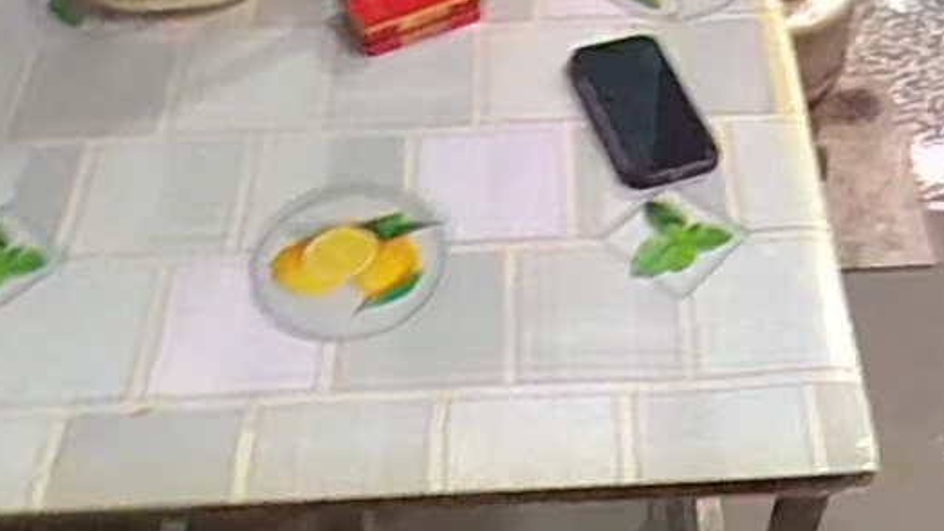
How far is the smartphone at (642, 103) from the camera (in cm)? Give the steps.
Edge pixels: (601, 41), (678, 185)
Real size across the line of sight: about 12.4 cm
Size in the image = sqrt((678 - 601)^2 + (185 - 41)^2) = 163 px
Focal length: about 1110 px
Depth = focal length * real size / size in the image = 1110 * 12.4 / 163 = 84.4 cm
